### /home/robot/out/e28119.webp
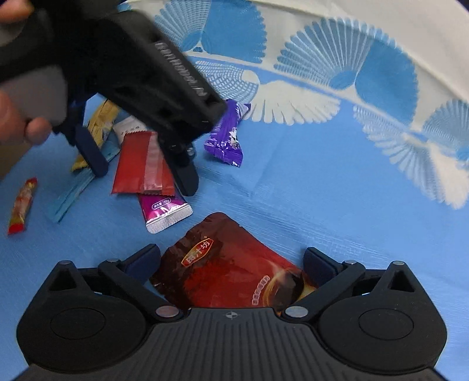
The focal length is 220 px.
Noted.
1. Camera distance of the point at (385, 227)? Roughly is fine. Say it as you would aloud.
six inches
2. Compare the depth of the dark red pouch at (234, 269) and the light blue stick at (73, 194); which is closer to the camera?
the dark red pouch
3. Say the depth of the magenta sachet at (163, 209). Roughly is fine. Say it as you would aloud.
six inches
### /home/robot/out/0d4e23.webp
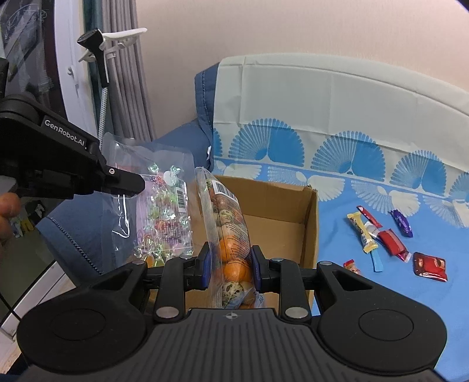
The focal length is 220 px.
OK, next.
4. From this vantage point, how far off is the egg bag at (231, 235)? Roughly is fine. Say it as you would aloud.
five inches
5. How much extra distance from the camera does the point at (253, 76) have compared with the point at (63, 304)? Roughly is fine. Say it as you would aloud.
twenty-five inches
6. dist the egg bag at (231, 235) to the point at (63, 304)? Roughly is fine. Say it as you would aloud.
four inches
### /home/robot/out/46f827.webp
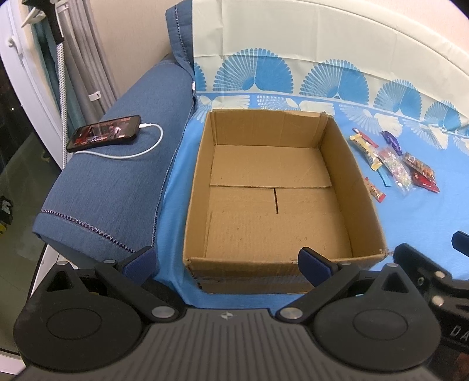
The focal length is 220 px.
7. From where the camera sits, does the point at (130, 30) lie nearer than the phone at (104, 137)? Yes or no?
no
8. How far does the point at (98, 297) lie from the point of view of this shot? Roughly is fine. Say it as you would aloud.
two inches
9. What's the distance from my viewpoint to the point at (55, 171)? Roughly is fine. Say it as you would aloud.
thirty-eight inches
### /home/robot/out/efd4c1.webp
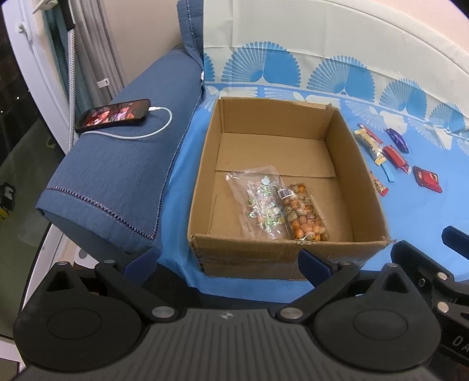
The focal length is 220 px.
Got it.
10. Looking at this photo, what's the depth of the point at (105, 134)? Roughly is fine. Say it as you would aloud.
fourteen inches
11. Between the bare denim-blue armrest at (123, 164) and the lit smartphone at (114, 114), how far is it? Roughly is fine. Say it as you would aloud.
five inches
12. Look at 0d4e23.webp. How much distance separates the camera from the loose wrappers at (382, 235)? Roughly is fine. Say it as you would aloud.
eighteen inches
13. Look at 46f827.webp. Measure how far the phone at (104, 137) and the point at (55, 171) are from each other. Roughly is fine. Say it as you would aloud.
thirty-eight inches
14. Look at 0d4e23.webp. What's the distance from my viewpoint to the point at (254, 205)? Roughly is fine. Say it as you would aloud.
twenty-one inches
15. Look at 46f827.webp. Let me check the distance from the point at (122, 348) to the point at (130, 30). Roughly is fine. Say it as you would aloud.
forty-three inches
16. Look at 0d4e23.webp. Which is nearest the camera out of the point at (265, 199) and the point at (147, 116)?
the point at (265, 199)
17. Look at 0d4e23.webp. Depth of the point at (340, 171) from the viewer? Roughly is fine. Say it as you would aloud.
twenty-seven inches
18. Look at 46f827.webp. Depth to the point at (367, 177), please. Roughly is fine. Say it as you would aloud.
nineteen inches
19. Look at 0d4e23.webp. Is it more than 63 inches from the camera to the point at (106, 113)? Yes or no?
no
